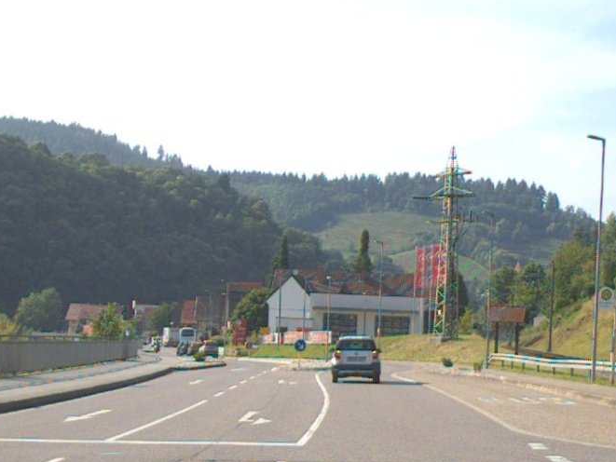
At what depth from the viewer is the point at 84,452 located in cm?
1987

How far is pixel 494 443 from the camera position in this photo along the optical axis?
22.7 m

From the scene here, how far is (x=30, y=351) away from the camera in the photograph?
49299 mm

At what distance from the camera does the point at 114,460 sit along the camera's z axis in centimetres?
1868

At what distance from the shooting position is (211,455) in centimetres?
1943
